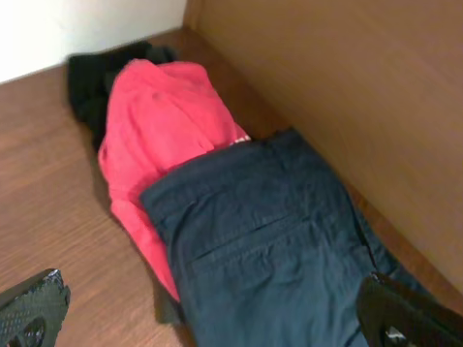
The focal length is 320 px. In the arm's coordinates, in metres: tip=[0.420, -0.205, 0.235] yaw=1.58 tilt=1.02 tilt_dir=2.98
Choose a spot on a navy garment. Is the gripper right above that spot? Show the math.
Navy garment: pixel (277, 249)
Going straight down, the gripper lands at: (142, 344)
Gap right in the image: about 0.121 m
Gap up in the image: about 0.085 m
Image right, in the arm's axes = (cos(yaw), sin(yaw)) = (cos(1.58), sin(1.58)) = (-0.009, 1.000)
Image up, in the arm's axes = (-sin(yaw), cos(yaw)) = (-1.000, -0.009)
Move = gap right * image right + gap up * image up = 0.121 * (-0.009, 1.000) + 0.085 * (-1.000, -0.009) = (-0.086, 0.120) m
New position = tip + move = (0.420, -0.205) + (-0.086, 0.120) = (0.334, -0.085) m
Length of the move = sqrt((-0.086)^2 + 0.120^2) = 0.148 m
Lined up (within 0.02 m)? 0.148 >= 0.02, so no
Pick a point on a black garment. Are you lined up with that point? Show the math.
Black garment: pixel (94, 69)
Going straight down, the gripper lands at: (142, 344)
Gap right in the image: about -0.107 m
Gap up in the image: about 0.326 m
Image right, in the arm's axes = (cos(yaw), sin(yaw)) = (cos(1.58), sin(1.58)) = (-0.009, 1.000)
Image up, in the arm's axes = (-sin(yaw), cos(yaw)) = (-1.000, -0.009)
Move = gap right * image right + gap up * image up = -0.107 * (-0.009, 1.000) + 0.326 * (-1.000, -0.009) = (-0.325, -0.110) m
New position = tip + move = (0.420, -0.205) + (-0.325, -0.110) = (0.095, -0.315) m
Length of the move = sqrt((-0.325)^2 + (-0.110)^2) = 0.343 m
Lined up (within 0.02 m)? 0.343 >= 0.02, so no
